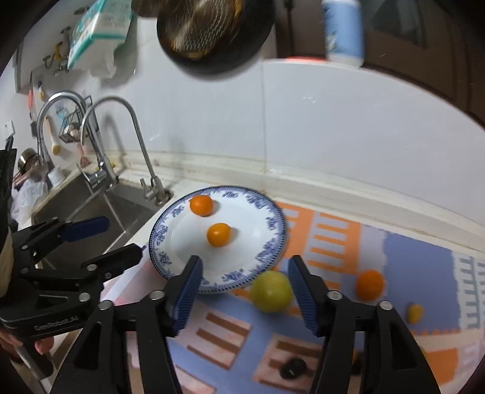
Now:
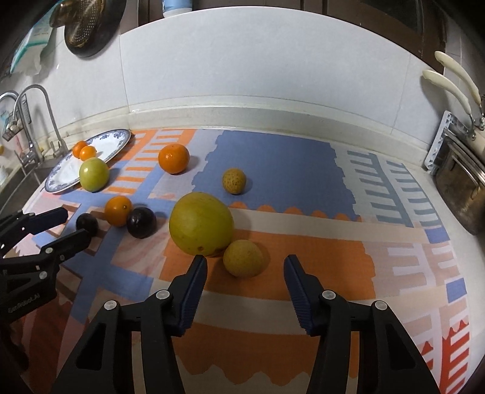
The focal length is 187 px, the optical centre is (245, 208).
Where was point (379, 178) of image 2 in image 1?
[473, 286]
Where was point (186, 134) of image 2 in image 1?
[352, 231]
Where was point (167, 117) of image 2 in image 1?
[322, 195]
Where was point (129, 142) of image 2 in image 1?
[279, 222]
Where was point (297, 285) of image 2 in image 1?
on the gripper
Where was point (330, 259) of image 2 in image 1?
out of view
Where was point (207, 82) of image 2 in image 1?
[377, 170]
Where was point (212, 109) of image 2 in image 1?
[376, 202]
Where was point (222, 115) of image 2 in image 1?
[382, 210]
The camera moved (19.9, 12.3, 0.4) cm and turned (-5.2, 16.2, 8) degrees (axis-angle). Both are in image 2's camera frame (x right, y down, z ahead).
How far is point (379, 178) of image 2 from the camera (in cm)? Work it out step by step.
In image 1: (473, 286)
Lens distortion: too large to triangulate
Depth ≈ 23.6 cm
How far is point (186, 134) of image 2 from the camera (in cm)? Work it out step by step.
In image 1: (352, 231)
Lens distortion: too large to triangulate
Depth ≈ 30.3 cm
